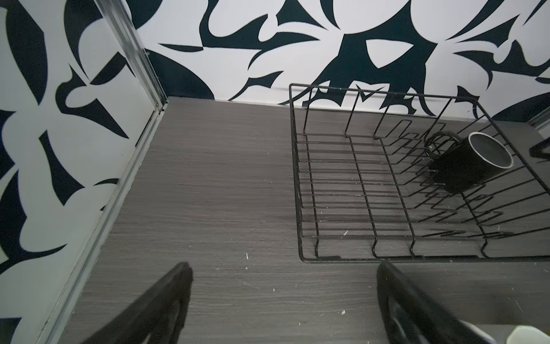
From which side should air be blown at the black mug to move it away from the photo's middle, right or left? Answer: Left
If the black mug were moved to the opposite side of the gripper, would it then be to the right of the gripper from the camera's view? Answer: No
